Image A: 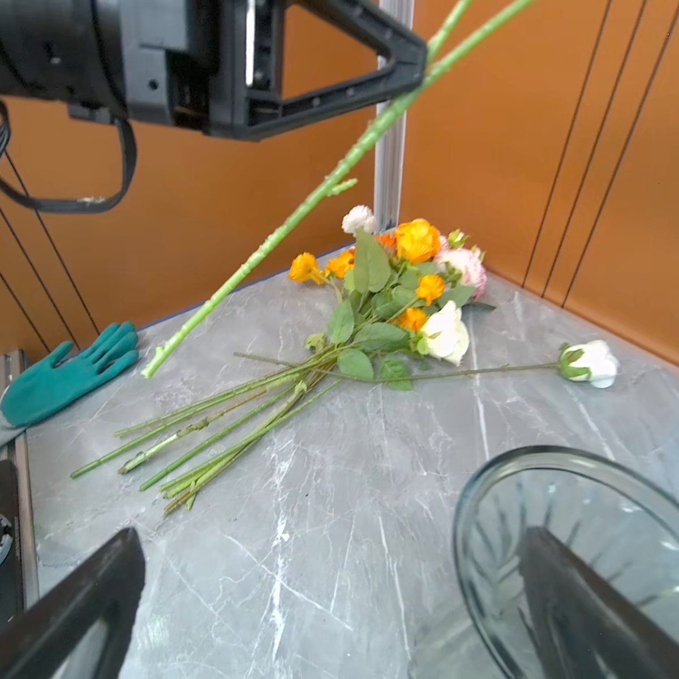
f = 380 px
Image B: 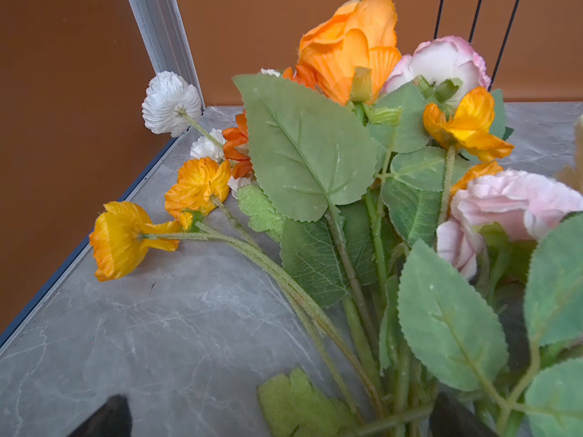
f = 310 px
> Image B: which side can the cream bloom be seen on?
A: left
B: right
A: left
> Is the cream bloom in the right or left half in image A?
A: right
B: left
A: right
